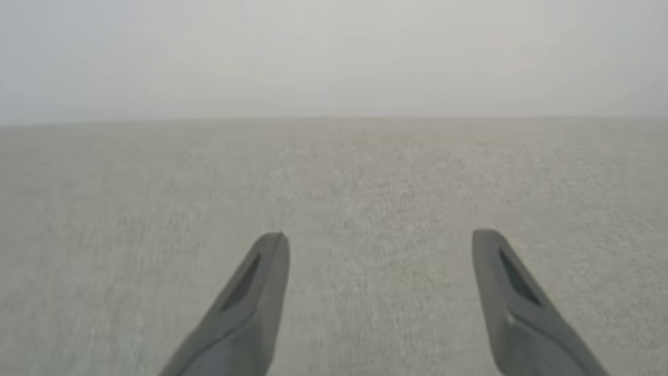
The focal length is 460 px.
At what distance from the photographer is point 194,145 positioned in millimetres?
336

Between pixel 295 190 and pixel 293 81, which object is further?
pixel 293 81

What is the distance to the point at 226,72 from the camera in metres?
0.52

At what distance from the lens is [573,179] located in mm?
304

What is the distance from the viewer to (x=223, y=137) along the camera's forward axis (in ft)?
1.12

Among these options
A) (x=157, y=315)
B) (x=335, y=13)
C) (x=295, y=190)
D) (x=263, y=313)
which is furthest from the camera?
(x=335, y=13)

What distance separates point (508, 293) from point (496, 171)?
245 millimetres

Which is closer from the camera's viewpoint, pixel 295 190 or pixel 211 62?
pixel 295 190

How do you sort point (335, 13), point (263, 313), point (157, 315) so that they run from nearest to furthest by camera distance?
point (263, 313)
point (157, 315)
point (335, 13)

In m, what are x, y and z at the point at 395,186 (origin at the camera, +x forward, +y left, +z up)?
(0.294, -0.039, 0.000)

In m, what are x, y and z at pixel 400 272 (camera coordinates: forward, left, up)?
(0.233, -0.034, -0.043)

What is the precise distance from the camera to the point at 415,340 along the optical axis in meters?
0.20

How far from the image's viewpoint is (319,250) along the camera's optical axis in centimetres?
24.6

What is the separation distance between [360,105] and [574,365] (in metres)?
0.52

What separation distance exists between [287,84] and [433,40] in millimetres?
179

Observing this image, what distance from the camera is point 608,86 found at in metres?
0.61

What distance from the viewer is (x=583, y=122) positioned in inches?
15.27

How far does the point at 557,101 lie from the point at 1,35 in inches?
25.32

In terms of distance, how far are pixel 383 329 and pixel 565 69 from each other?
51.9 centimetres

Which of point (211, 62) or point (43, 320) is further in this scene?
point (211, 62)

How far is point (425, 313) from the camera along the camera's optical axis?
0.21 metres

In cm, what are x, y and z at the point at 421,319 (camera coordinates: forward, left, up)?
(21.1, -4.0, -6.0)

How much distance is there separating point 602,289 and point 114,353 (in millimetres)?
227
